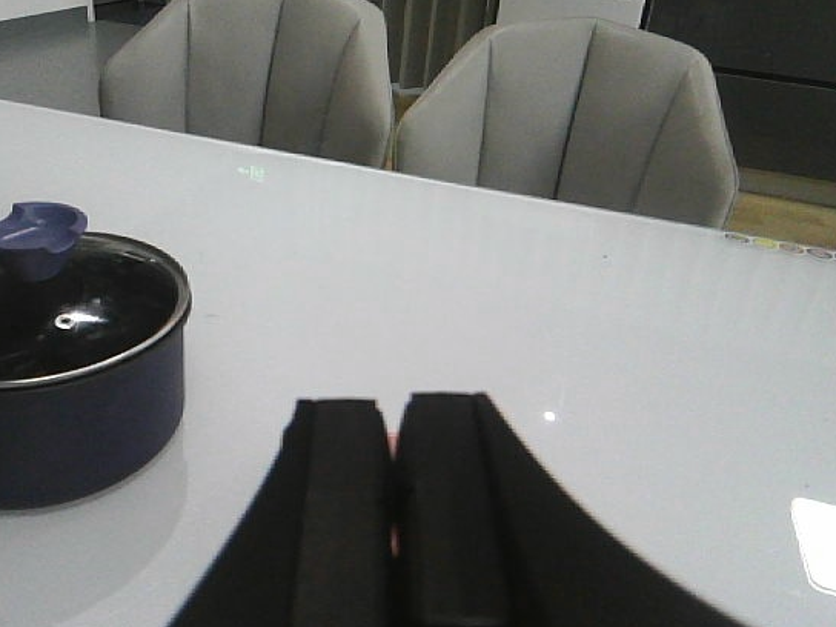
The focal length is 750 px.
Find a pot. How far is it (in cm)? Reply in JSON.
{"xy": [36, 383], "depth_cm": 37.7}
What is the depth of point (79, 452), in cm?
41.0
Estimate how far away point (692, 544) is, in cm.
44.0
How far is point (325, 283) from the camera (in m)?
0.67
